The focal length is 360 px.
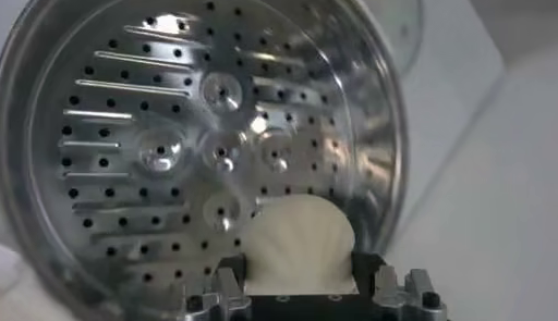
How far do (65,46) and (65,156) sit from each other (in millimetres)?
78

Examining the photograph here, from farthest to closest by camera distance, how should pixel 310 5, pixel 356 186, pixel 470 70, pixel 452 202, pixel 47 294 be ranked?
pixel 470 70, pixel 452 202, pixel 356 186, pixel 310 5, pixel 47 294

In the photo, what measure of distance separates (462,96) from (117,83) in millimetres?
596

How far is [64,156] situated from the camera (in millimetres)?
263

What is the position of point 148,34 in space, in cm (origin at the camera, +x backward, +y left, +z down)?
(-29.3, 10.4, -10.1)

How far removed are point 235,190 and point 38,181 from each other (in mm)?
147

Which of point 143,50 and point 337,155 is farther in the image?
point 337,155

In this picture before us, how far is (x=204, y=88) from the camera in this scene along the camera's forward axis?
12.22 inches

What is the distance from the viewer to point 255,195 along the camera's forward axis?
0.326 metres

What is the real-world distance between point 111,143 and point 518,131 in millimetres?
607

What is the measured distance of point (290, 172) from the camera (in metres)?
0.340

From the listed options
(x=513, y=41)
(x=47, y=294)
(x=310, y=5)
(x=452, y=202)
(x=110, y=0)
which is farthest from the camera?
(x=513, y=41)

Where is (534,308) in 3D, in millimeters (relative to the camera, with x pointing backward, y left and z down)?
(-384, -285, 165)

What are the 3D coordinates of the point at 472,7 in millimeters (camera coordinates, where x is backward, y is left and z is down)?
(-678, -363, -287)

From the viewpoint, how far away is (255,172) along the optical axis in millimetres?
327

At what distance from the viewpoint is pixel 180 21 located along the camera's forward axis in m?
0.304

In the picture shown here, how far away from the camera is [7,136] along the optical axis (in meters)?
0.213

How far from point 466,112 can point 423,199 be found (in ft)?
0.628

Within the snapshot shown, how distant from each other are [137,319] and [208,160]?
136 millimetres

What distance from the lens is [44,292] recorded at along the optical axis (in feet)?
0.686

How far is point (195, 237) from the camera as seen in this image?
304 millimetres

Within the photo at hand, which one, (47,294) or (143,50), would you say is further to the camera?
(143,50)

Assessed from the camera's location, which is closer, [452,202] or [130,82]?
[130,82]
